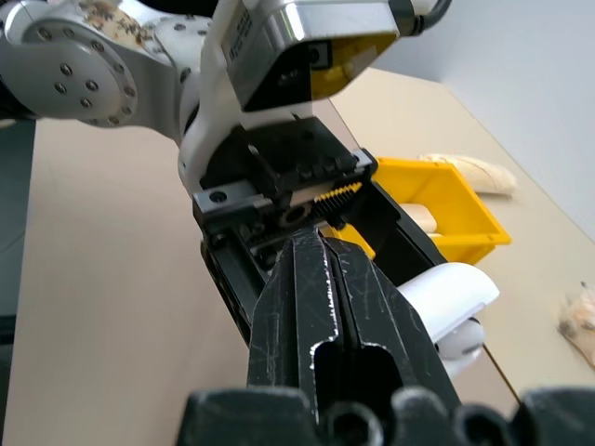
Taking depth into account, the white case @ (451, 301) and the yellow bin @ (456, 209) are 13.8 inches apart.
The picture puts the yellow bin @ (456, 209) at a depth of 16.4 inches.
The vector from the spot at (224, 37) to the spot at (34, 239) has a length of 9.5 inches.
